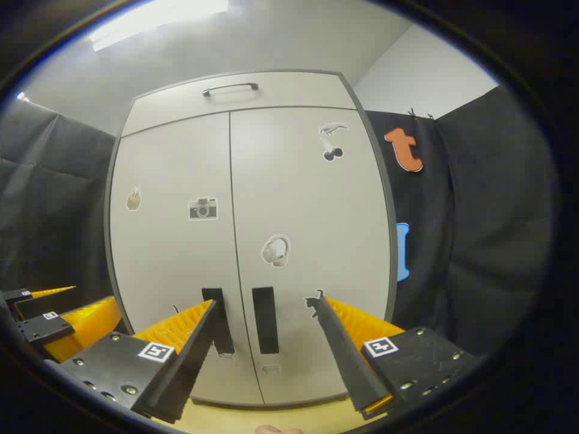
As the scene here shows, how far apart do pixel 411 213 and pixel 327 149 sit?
2.043ft

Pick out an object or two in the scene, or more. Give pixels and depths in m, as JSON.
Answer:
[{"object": "cabinet", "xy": [246, 241], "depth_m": 0.255}]

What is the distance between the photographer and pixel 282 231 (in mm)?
262

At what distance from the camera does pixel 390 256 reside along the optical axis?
10.72 inches

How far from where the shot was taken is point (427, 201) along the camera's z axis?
2.289ft

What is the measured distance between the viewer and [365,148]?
0.956 ft

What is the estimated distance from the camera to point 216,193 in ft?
0.85

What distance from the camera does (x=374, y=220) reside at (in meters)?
0.28

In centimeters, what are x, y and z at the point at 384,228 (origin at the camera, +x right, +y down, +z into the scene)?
(14.8, 1.9, 27.6)

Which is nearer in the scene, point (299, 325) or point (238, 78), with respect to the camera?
point (299, 325)

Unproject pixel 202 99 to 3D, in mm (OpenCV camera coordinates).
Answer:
(-161, -265, 288)

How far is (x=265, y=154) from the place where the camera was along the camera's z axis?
0.28 metres

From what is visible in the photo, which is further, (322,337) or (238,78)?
(238,78)

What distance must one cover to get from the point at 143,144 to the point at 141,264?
0.24m

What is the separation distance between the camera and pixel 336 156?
0.936ft

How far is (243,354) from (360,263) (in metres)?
0.25

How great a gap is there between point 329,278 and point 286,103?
0.34 metres

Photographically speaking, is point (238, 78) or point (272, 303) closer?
point (272, 303)
